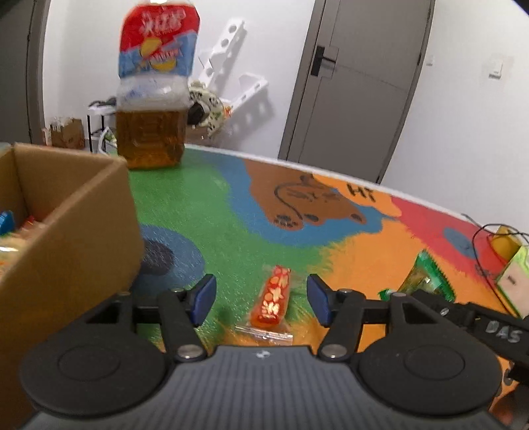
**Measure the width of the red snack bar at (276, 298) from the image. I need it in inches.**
About 0.8 inches, judging by the image.

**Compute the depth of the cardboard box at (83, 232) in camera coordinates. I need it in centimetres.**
About 9.5 centimetres from the camera.

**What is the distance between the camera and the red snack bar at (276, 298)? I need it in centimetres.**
Roughly 15.5 centimetres.

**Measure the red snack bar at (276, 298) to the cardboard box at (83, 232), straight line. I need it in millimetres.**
I get 121 millimetres.

